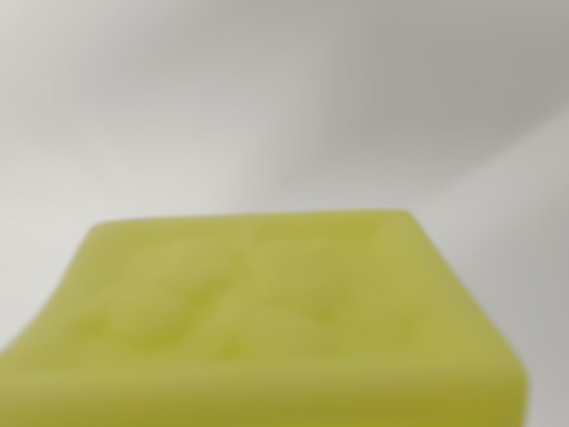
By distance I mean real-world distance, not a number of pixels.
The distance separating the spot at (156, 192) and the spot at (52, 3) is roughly 6.7 centimeters.
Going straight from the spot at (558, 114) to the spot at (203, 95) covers 11.3 centimeters.
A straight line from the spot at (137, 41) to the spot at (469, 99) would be 10.6 centimeters long.
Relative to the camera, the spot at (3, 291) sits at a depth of 23.6 centimeters.
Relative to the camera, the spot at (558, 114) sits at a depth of 22.2 centimeters.
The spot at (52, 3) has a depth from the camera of 20.8 centimeters.
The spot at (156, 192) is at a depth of 22.7 centimeters.
